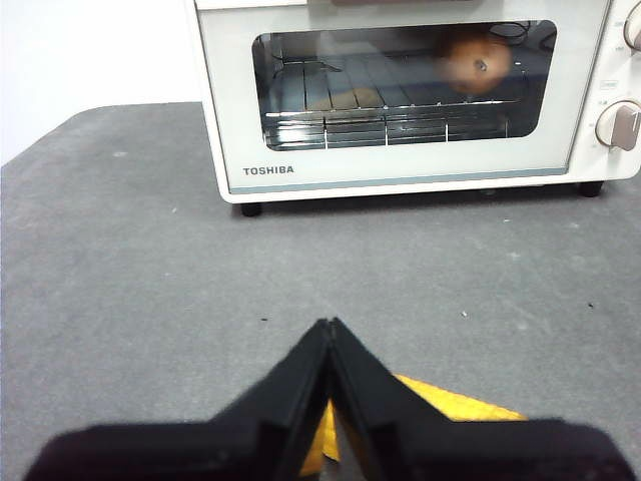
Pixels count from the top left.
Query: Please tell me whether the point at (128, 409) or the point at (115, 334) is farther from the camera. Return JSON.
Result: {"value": "point at (115, 334)"}
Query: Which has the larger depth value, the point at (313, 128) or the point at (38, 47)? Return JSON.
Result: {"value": "point at (38, 47)"}
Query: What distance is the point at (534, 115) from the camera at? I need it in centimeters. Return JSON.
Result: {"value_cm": 36.4}
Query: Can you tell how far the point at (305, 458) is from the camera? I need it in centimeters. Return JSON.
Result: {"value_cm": 9.0}
